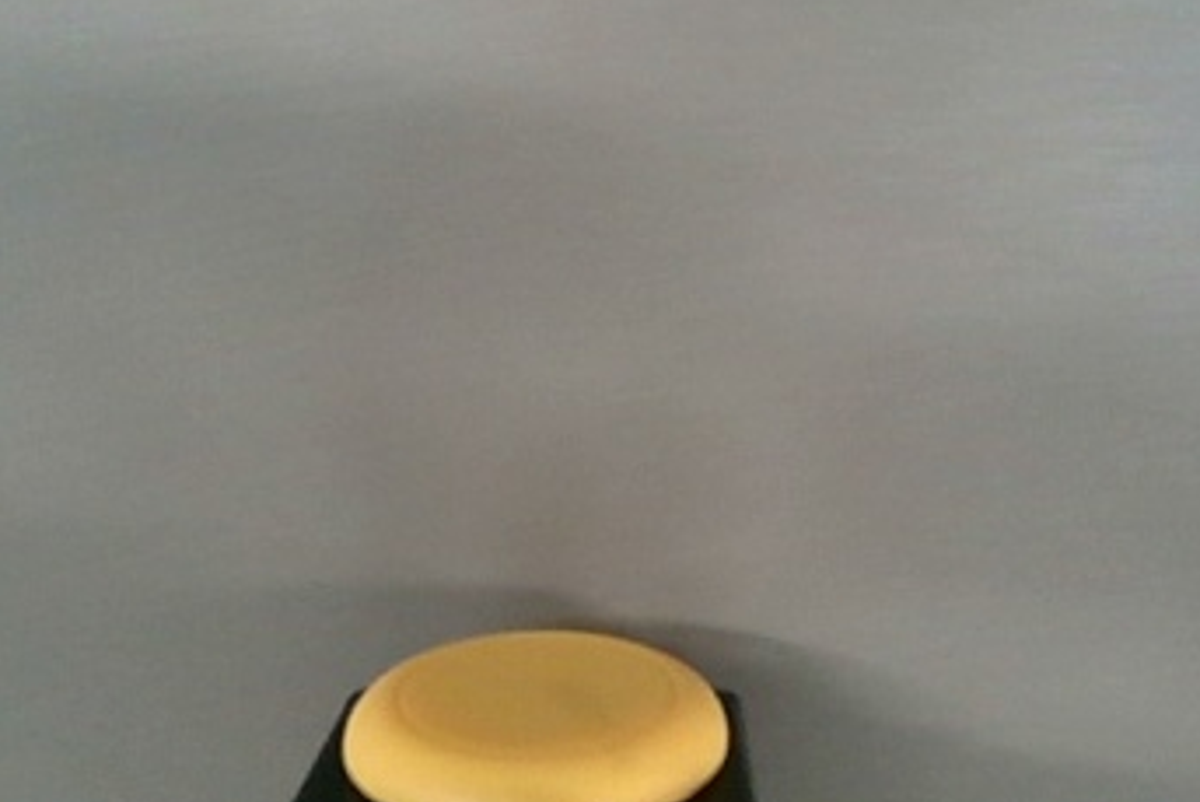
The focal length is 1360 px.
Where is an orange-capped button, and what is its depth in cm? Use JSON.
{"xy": [523, 747], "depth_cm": 12.9}
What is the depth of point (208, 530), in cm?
17.1
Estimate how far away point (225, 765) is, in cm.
17.4
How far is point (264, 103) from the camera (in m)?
0.16
